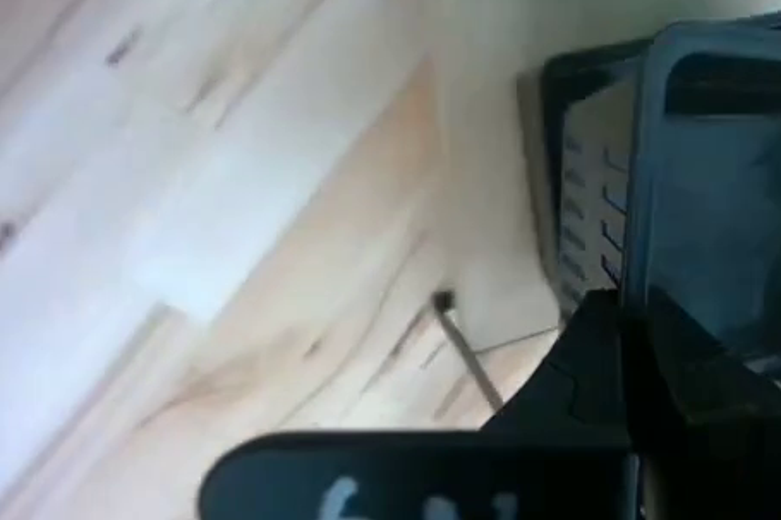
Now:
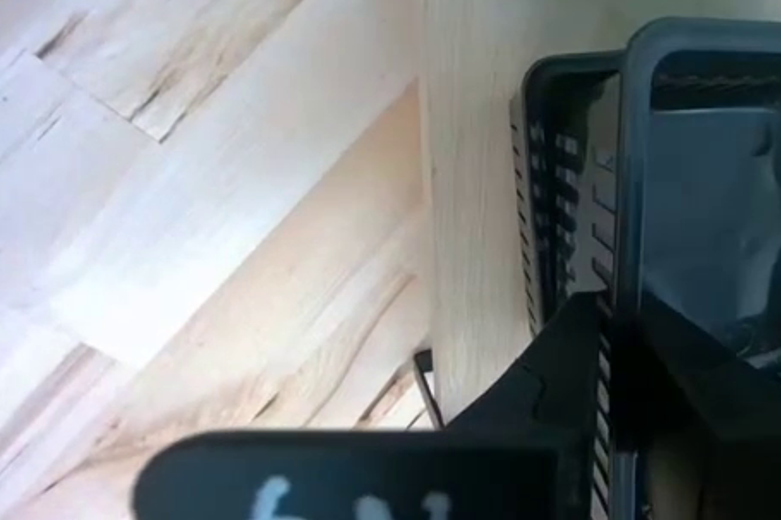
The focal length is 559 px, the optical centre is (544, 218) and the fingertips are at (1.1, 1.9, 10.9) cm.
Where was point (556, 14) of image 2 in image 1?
[548, 18]
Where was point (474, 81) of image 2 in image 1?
[487, 75]
